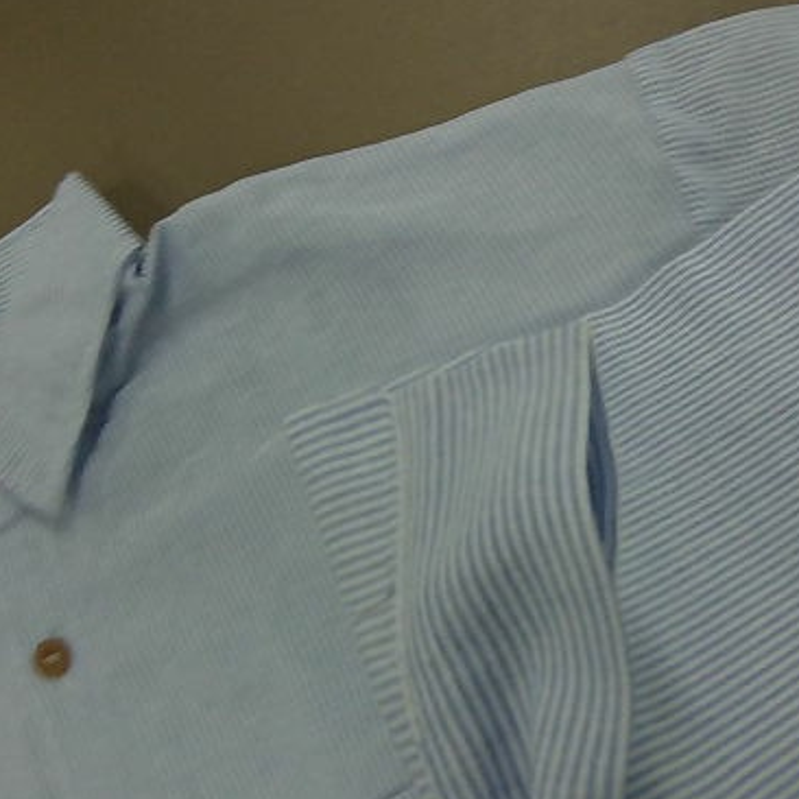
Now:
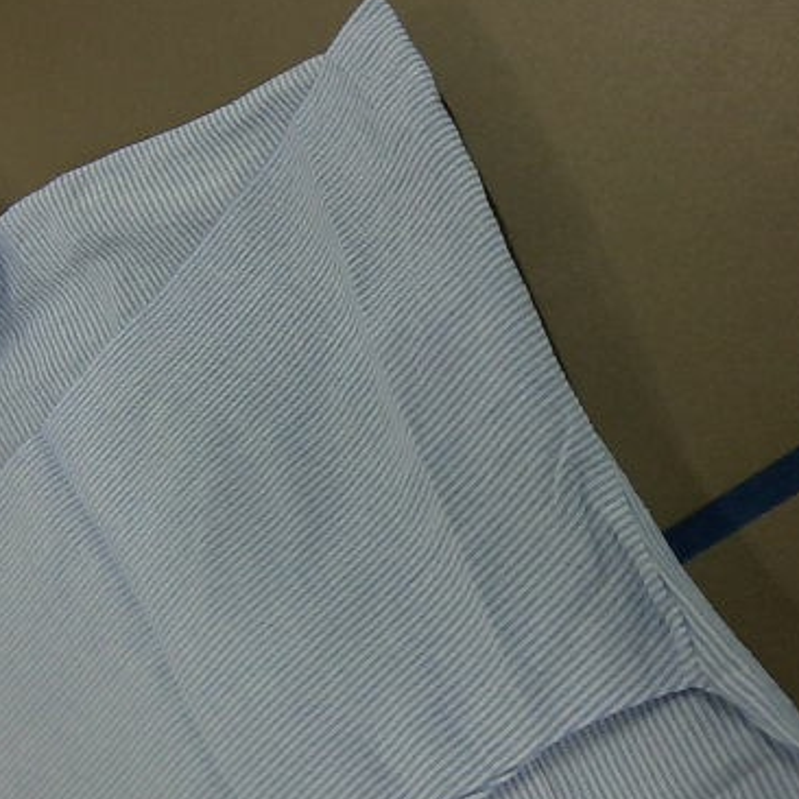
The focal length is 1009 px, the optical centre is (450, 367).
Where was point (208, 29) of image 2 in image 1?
[419, 47]
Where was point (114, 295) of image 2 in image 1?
[298, 308]
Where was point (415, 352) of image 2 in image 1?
[664, 391]
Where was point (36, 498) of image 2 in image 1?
[192, 518]
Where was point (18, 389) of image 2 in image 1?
[176, 399]
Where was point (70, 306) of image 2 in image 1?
[242, 316]
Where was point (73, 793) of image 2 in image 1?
out of view
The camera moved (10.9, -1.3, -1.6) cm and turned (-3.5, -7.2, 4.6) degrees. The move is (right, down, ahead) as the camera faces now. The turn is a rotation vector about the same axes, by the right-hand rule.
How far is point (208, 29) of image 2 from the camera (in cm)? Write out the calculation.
Match in image 1: (419, 47)
Lens distortion: small
Corrected for the turn = (419, 47) rotated by (3.5, 7.2, -4.6) degrees = (518, -25)
Shift in x = 518 - 208 = 310 px
Pixels from centre = 518 - 450 = 68 px
Depth = (focal length × move right - pixels from centre × move ahead) / shift = (1009 × 10.9 - 68 × (-1.6)) / 310 = (10998.1 - (-108.8)) / 310 = 11106.9 / 310 = 35.8 cm
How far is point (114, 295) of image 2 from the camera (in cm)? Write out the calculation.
Match in image 1: (298, 308)
Lens distortion: small
Corrected for the turn = (298, 308) rotated by (3.5, 7.2, -4.6) degrees = (419, 254)
Shift in x = 419 - 114 = 305 px
Pixels from centre = 419 - 450 = -31 px
Depth = (focal length × move right - pixels from centre × move ahead) / shift = (1009 × 10.9 - (-31) × (-1.6)) / 305 = (10998.1 - 49.6) / 305 = 10948.5 / 305 = 35.9 cm
